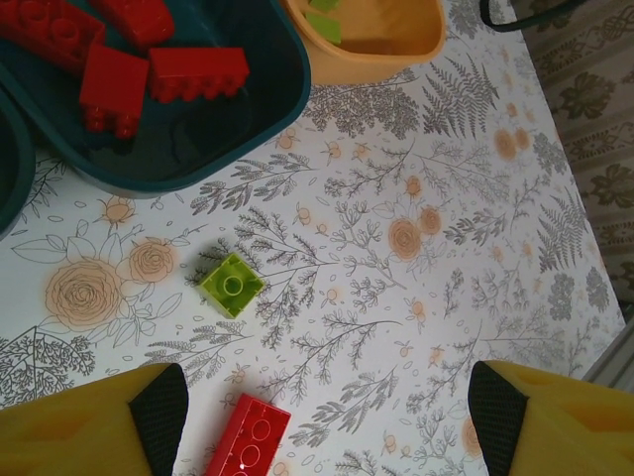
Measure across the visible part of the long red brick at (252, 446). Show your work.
Actual span: about 3.6 cm
Edge pixels: (223, 433), (273, 456)
Apparent span = sqrt((273 - 223)^2 + (456 - 433)^2) = 55 px
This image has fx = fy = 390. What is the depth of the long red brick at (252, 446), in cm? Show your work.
Depth = focal length * actual span / apparent span = 390 * 3.6 / 55 = 25.5 cm
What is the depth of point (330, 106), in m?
0.34
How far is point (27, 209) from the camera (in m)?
0.22
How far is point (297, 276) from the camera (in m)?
0.30
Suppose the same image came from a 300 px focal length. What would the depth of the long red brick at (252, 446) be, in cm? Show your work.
Depth = focal length * actual span / apparent span = 300 * 3.6 / 55 = 19.6 cm
